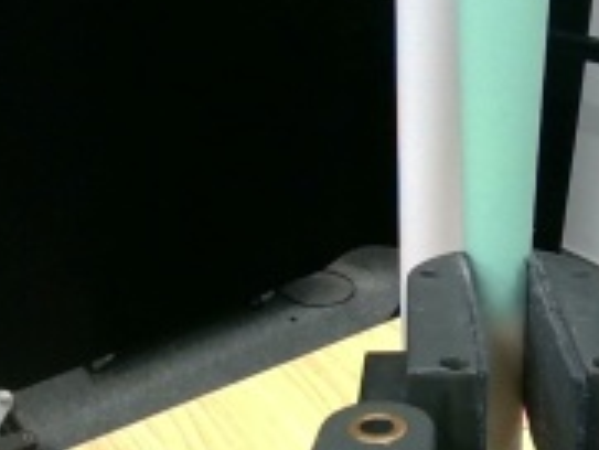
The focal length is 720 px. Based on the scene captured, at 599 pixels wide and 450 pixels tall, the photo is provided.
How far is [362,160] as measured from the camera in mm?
1814

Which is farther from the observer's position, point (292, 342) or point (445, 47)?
point (292, 342)

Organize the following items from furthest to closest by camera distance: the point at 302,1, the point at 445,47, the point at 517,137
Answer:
the point at 302,1 > the point at 445,47 > the point at 517,137

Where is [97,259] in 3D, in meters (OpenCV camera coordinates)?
(-0.406, 0.075, 1.589)

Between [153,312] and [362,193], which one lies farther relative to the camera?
[362,193]

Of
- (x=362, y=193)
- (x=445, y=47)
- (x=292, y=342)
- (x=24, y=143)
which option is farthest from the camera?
(x=362, y=193)

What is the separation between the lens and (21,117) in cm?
141.5

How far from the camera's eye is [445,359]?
0.248 ft

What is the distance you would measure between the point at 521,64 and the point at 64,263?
155.4 centimetres

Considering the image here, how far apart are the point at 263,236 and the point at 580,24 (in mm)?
901

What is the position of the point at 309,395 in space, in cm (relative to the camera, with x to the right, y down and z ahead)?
(1.0, 14.2, 60.1)

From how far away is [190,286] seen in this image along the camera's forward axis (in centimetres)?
171.9

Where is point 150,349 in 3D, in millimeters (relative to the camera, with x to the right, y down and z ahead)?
(-337, 293, 1760)

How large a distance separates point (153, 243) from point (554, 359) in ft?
5.21

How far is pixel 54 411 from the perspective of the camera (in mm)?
1585

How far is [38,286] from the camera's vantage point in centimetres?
154.7

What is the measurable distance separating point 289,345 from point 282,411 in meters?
1.12

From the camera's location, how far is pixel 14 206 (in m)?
1.47

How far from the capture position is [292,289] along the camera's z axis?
6.318 feet

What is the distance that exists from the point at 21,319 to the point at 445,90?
1531mm

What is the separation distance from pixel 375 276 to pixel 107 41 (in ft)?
2.91

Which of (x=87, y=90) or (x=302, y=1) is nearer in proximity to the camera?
(x=87, y=90)

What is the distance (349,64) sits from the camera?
67.08 inches
